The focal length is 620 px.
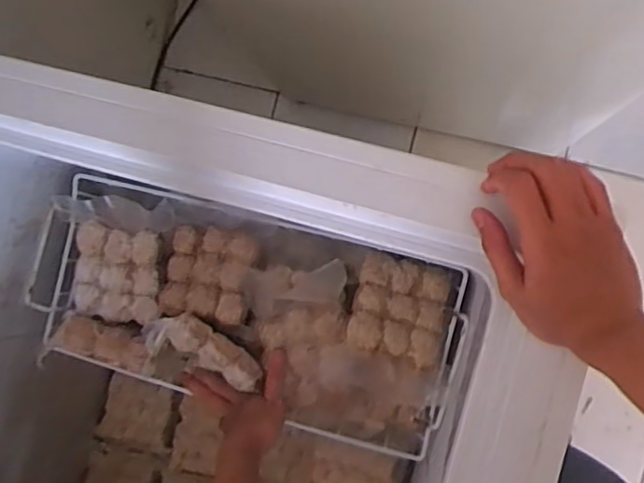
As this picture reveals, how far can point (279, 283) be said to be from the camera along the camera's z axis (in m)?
0.753

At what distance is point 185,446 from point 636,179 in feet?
3.295

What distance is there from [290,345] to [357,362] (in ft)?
0.262

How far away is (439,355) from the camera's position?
0.710 m

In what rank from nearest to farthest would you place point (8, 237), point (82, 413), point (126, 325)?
point (8, 237)
point (126, 325)
point (82, 413)

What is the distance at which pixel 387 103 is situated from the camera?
125.9 centimetres

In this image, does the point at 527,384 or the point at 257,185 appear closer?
the point at 527,384

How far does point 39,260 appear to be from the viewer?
0.737 meters

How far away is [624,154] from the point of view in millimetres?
1260

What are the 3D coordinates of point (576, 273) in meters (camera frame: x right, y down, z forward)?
(0.172, 0.022, 0.421)

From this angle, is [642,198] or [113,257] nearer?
[113,257]

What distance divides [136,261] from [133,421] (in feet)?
1.277

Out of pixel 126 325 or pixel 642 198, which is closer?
pixel 126 325

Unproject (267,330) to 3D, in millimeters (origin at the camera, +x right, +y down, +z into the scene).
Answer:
(-66, 107, 747)

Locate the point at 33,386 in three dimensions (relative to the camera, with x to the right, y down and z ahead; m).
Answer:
(-0.374, 0.188, 0.803)

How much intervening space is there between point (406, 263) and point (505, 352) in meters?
0.260

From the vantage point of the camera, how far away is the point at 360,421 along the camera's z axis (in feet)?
2.573

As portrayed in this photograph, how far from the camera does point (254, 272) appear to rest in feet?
2.510

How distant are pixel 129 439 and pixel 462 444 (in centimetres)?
69.5

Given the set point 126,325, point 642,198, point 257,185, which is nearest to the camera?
point 257,185

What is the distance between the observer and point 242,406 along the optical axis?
2.371ft

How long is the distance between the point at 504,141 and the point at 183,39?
0.721m

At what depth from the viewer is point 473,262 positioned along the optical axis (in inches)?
21.00
